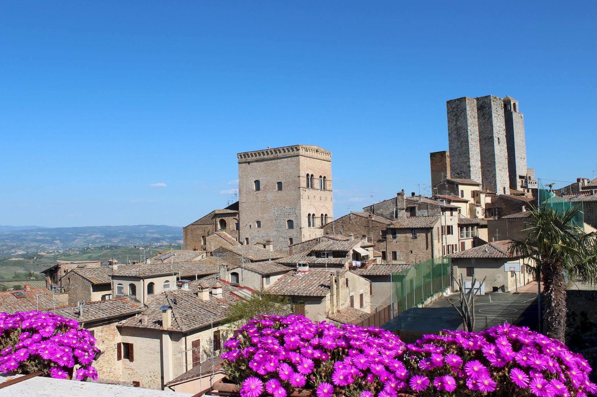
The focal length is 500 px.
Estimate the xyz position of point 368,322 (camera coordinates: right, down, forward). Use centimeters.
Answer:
(335, 593, 2396)

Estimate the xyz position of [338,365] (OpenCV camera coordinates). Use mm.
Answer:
(422, 1766, 5325)

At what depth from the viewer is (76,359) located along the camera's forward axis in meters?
7.51

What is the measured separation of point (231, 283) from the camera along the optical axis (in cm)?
3152

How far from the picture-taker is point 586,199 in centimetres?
3898

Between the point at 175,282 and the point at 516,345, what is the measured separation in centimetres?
2720

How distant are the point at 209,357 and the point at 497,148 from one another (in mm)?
53340

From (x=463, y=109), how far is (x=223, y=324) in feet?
167

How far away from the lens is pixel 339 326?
21.0 ft

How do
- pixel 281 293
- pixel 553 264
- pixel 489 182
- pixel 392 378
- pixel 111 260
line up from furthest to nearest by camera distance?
1. pixel 489 182
2. pixel 111 260
3. pixel 281 293
4. pixel 553 264
5. pixel 392 378

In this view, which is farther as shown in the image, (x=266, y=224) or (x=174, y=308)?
(x=266, y=224)

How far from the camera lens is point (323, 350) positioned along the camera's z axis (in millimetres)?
5734

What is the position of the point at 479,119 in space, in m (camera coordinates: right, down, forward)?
(23.46, -10.23, 65.05)

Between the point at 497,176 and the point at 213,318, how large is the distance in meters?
50.7

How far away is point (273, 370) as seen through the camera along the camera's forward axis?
17.8 ft

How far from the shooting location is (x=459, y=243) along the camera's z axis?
4683cm

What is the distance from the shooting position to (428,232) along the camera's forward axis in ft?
134

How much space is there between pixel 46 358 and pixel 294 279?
23820 mm

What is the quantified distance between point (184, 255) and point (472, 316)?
27.7 metres

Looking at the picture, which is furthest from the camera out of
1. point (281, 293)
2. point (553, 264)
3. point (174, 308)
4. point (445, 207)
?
point (445, 207)

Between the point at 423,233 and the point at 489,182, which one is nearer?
the point at 423,233

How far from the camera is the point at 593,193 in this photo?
43.3 meters

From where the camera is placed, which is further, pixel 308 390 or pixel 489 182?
pixel 489 182
